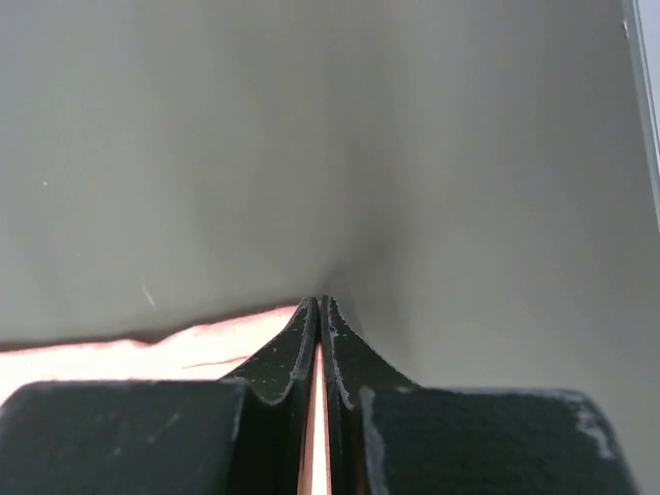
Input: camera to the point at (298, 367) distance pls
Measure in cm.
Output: 8.5 cm from the camera.
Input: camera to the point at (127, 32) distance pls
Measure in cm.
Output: 14.4 cm from the camera.
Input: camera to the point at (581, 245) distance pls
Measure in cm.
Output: 13.8 cm from the camera.
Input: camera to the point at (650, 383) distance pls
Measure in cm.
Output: 14.4 cm from the camera.
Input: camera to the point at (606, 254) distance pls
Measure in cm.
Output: 13.7 cm from the camera.
